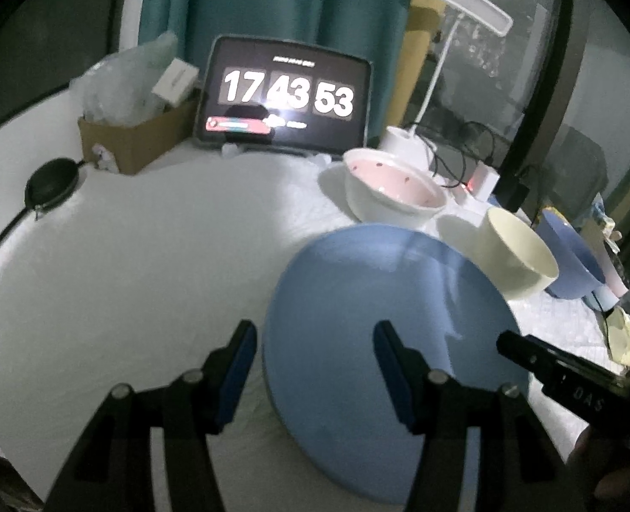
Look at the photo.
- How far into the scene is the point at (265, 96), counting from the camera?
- 30.8 centimeters
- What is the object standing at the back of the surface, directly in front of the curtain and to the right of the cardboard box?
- It is a dark screen displaying a digital clock.
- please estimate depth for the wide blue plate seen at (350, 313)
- 17.8 centimeters
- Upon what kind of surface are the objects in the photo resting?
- A white, cloth-like tabletop covering.
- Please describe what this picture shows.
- Black gripper fingers are positioned over a white-covered surface holding a large blue plate, several bowls, a cardboard box and a screen displaying the time.
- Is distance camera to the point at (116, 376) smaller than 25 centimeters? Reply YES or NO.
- YES
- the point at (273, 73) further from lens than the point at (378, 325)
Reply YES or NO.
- YES
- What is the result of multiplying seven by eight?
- Seven multiplied by eight equals fifty-six.
